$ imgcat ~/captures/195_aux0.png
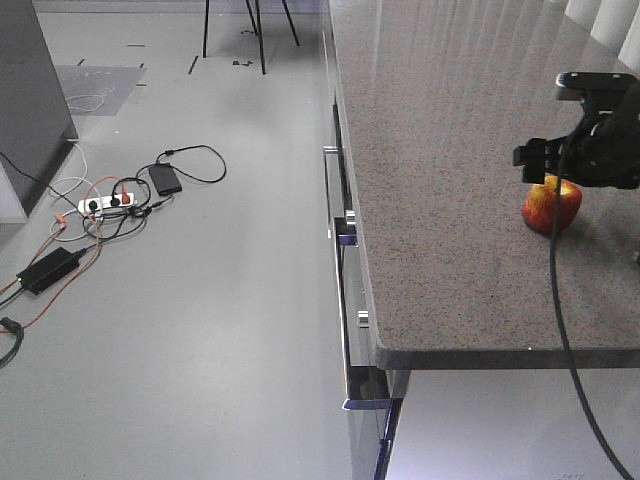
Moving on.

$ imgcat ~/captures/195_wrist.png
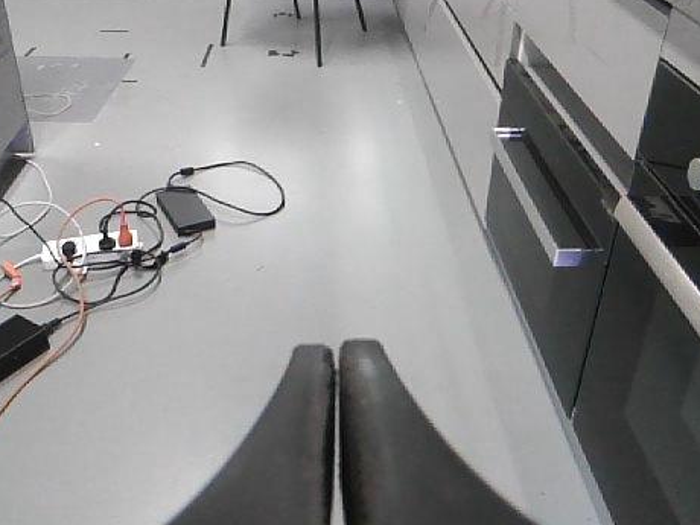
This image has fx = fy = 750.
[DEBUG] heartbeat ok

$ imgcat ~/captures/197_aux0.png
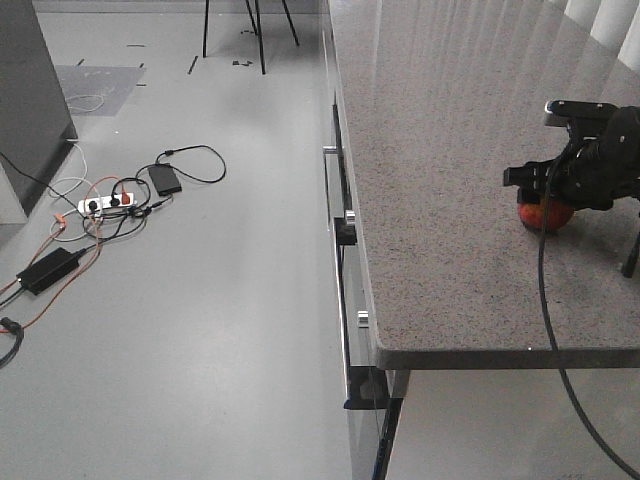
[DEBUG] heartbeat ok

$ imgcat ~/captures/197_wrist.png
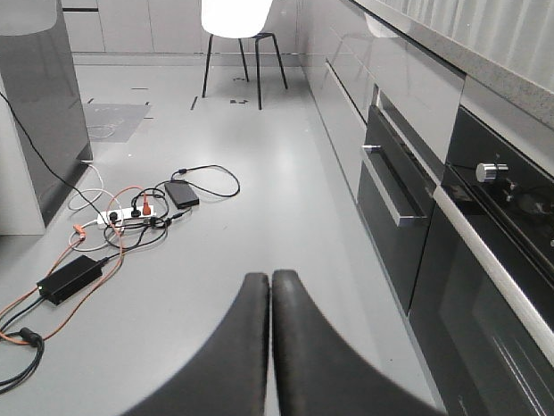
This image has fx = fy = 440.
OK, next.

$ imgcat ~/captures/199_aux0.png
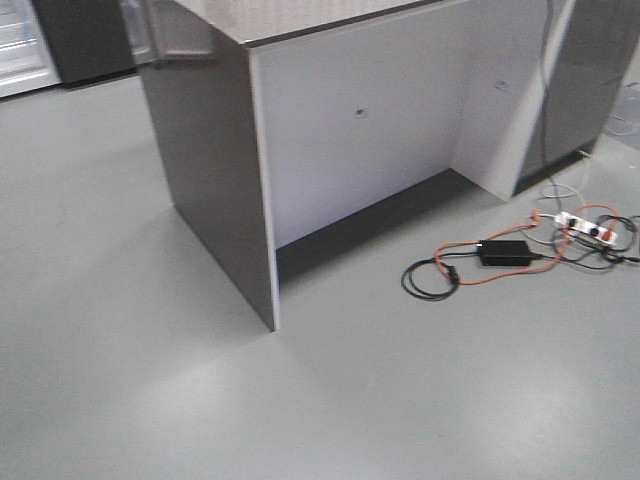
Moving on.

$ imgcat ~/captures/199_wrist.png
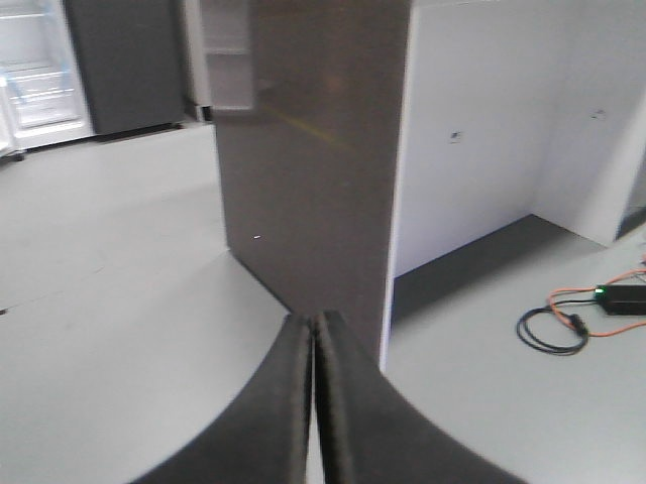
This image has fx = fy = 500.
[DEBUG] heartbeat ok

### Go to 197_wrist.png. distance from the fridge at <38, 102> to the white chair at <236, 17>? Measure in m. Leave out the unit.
1.51

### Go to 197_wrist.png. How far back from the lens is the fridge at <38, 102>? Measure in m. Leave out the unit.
1.64

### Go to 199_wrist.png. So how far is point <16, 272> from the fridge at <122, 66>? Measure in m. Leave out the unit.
1.29

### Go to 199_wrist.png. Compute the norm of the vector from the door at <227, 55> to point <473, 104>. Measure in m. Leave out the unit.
0.73

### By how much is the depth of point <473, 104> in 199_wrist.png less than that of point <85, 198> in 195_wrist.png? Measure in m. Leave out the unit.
0.49

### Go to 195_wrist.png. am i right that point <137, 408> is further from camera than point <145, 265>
no

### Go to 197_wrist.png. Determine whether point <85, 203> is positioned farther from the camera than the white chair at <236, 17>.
no

